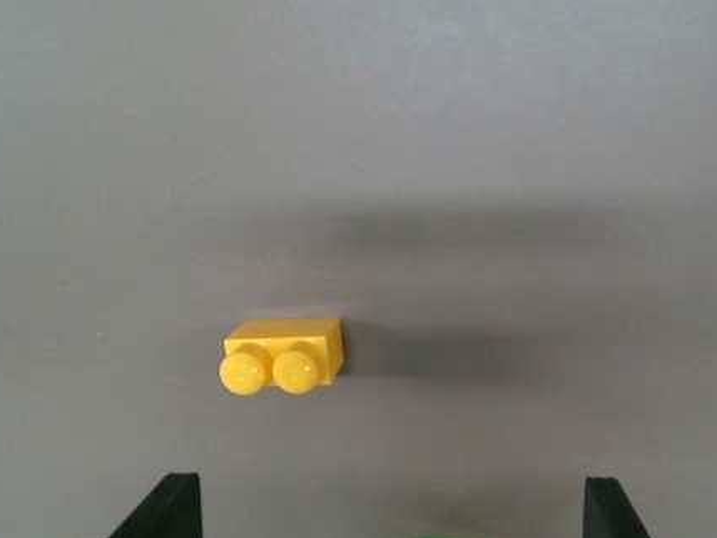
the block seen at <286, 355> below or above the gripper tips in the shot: above
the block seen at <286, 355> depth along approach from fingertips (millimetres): 202
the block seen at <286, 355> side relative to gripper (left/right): left
